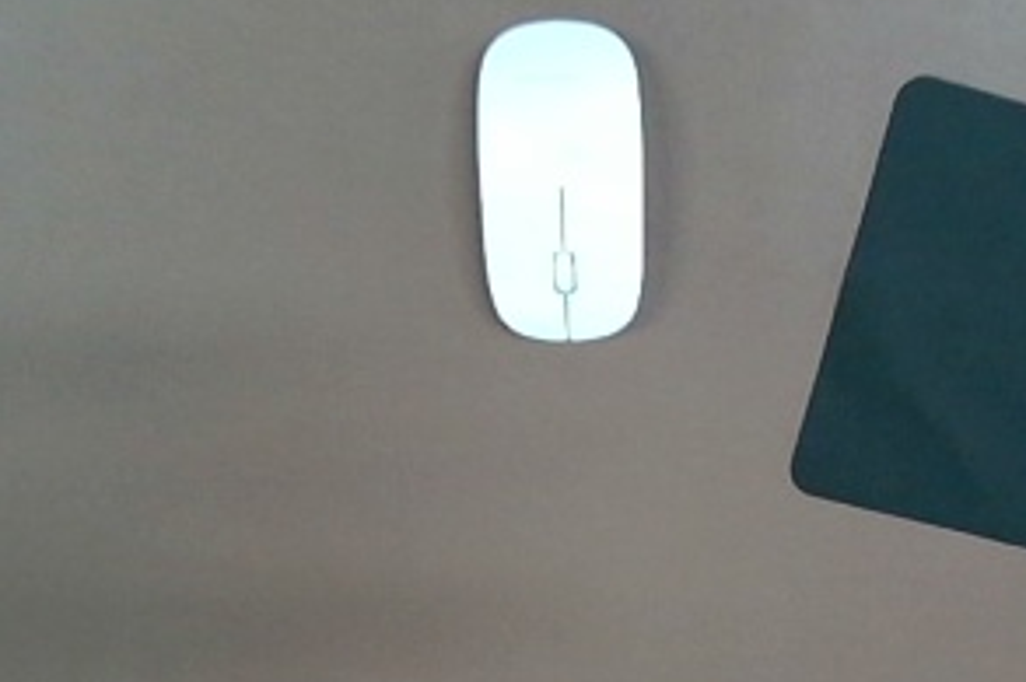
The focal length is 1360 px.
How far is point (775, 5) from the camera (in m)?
0.486
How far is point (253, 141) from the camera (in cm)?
49.2
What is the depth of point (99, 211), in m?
0.498
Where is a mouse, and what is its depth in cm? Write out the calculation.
Location: (562, 85)
Endpoints: (560, 19), (560, 341)
Size in pixels = 341 - 19 = 322 px
Actual size ~ 11.4 cm
Depth = focal length * actual size / size in pixels = 1360 * 11.4 / 322 = 48.1 cm
